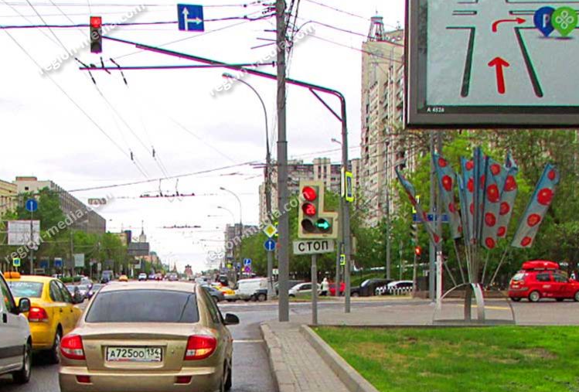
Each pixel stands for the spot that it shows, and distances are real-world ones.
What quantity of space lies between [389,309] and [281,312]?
8.24 m

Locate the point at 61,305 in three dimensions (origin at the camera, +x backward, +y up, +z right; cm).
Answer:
(-1498, -198, -415)

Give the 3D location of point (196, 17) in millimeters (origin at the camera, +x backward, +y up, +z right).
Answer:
(-17142, 3526, -1875)

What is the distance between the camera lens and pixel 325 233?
1888 cm

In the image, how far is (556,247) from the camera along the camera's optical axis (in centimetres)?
5474

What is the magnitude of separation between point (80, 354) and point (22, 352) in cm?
368

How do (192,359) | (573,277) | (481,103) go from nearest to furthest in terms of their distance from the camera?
(192,359)
(481,103)
(573,277)

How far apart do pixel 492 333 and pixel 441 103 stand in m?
5.74

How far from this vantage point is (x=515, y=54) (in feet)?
43.8

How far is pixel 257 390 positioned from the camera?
36.1 feet

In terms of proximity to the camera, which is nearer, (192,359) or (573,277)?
(192,359)

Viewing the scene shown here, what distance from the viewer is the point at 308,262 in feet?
247

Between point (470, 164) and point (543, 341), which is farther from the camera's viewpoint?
point (470, 164)

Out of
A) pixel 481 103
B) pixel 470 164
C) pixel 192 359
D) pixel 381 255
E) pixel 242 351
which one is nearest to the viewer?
pixel 192 359

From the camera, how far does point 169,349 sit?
318 inches

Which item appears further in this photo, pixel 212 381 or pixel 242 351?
pixel 242 351

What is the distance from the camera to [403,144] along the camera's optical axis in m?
54.0

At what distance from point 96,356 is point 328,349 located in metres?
6.55

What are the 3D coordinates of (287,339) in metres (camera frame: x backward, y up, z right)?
(-17.40, -2.97, -0.06)

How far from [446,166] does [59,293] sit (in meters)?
11.4

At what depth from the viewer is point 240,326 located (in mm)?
23066

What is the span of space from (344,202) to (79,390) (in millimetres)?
15612

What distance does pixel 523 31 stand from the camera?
13397 mm
